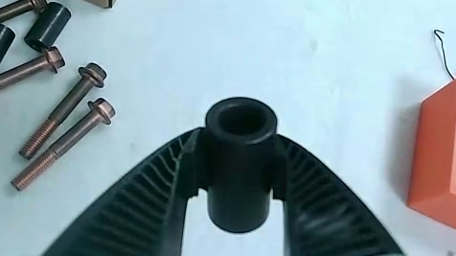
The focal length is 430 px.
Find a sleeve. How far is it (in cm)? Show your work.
Location: (239, 188)
Endpoints: (245, 98), (245, 232)
Span in pixels = 232 - 98 = 134 px
Real span ≈ 4.6 cm
Depth = focal length * real span / span in pixels = 430 * 4.6 / 134 = 14.8 cm
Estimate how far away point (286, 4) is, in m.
0.40
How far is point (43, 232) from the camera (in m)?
0.26
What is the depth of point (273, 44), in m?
0.37
